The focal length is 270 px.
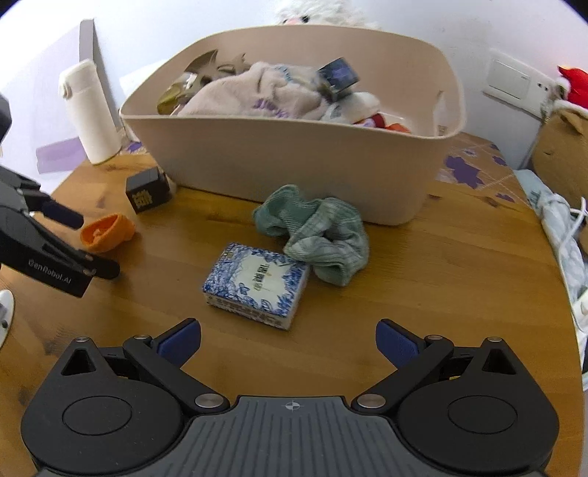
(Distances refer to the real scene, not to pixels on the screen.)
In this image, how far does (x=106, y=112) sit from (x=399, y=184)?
0.447m

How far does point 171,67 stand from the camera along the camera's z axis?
24.3cm

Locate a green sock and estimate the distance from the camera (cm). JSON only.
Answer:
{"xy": [319, 235], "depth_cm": 18.2}

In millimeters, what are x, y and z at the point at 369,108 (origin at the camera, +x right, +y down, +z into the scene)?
(68, -133, 215)

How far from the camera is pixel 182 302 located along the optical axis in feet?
0.626

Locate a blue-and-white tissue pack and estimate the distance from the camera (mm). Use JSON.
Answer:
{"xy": [257, 282], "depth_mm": 172}

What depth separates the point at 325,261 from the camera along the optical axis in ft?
0.589

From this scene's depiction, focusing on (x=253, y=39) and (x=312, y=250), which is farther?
(x=253, y=39)

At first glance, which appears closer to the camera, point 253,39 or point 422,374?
point 422,374

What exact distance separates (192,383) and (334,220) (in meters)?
0.145

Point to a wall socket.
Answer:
(515, 83)

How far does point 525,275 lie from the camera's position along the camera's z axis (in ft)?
0.613

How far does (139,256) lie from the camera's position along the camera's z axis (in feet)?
0.730

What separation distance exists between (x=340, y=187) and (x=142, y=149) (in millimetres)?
344

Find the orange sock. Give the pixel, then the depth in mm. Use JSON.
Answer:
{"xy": [107, 233], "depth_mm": 209}

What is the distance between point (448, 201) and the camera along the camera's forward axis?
0.252m

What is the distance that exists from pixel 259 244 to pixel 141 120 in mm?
156

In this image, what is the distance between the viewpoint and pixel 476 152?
0.328m

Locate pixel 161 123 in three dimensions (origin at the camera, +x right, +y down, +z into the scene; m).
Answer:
(-0.111, -0.112, 0.192)

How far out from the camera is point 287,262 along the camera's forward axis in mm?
180
